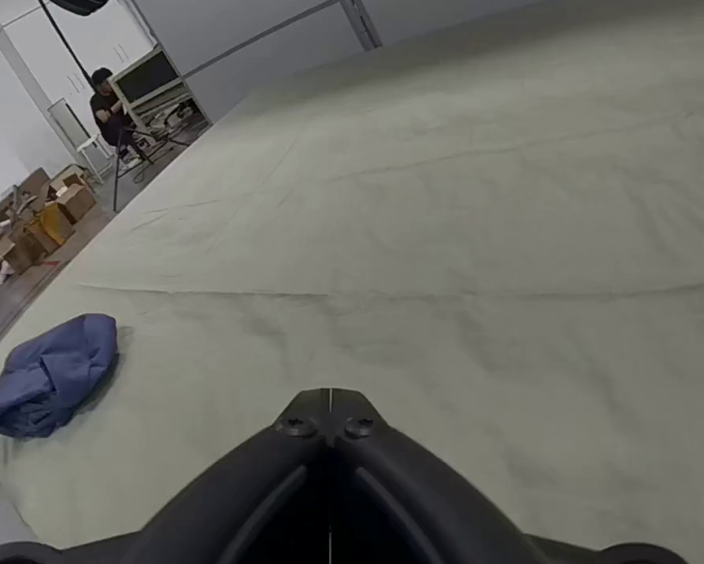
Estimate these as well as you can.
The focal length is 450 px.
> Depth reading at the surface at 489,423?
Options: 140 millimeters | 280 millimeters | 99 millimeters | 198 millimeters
280 millimeters
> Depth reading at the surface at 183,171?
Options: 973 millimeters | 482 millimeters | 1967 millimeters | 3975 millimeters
973 millimeters
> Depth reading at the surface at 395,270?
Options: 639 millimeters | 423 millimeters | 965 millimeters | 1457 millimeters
423 millimeters
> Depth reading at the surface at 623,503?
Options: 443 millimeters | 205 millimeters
205 millimeters
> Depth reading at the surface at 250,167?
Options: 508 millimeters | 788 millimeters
788 millimeters
